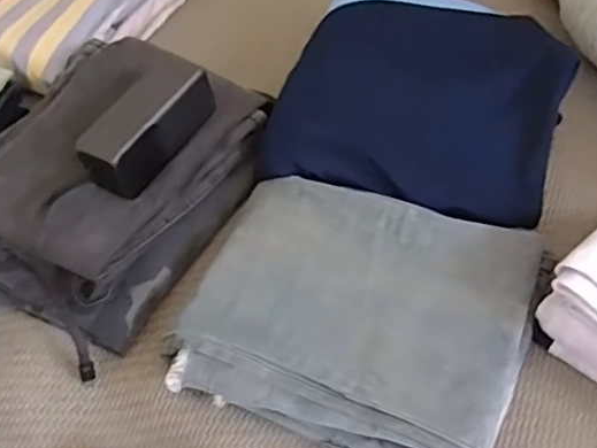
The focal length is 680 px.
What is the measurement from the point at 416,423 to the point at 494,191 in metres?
0.212

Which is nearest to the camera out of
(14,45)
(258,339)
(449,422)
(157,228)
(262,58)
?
(449,422)

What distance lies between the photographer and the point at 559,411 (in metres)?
0.513

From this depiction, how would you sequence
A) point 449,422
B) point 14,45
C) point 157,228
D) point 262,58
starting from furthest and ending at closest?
point 262,58 → point 14,45 → point 157,228 → point 449,422

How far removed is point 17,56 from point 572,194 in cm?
61.0

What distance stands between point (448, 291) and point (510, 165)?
5.11 inches

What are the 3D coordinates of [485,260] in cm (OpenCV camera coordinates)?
(15.1, 2.9, 54.5)

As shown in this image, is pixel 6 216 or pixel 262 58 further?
pixel 262 58

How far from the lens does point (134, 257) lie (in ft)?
1.904

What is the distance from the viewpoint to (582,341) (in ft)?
1.630

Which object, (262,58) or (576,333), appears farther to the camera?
(262,58)

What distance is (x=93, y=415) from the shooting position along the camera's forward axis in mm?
553

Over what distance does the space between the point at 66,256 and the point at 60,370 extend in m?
0.097

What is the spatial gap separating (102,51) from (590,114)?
0.501m

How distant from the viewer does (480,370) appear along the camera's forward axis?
1.648ft

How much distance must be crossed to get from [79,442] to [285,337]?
18.3 cm

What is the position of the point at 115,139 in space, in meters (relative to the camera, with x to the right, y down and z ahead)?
(-0.156, -0.072, 0.590)

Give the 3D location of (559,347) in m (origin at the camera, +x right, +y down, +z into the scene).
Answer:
(0.206, 0.097, 0.531)

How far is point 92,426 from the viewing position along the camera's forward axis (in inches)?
21.48

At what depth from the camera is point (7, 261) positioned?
0.609 meters

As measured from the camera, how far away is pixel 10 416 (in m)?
0.557

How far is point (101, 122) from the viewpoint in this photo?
60.8 centimetres

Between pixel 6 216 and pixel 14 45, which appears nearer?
pixel 6 216
